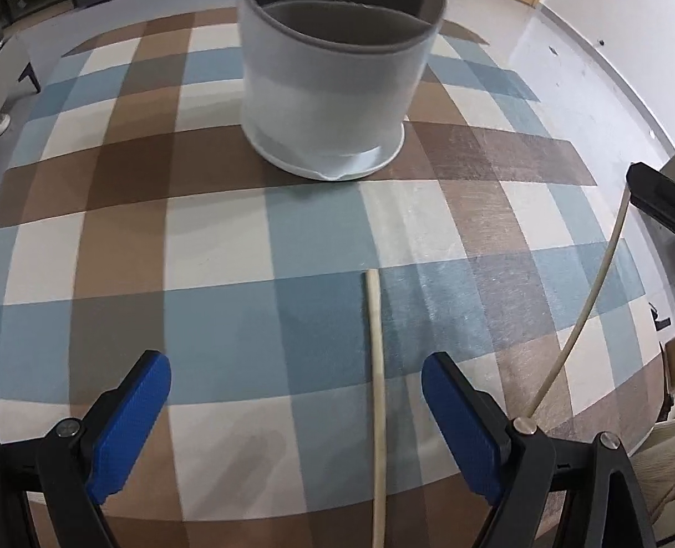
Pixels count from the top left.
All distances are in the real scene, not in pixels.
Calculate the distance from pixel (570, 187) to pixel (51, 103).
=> 51.7 centimetres.
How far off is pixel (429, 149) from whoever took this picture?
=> 25.0 centimetres.
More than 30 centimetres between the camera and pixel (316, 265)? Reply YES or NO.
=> NO.
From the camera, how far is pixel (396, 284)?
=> 19.8 centimetres.
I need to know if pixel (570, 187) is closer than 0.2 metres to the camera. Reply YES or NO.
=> NO.
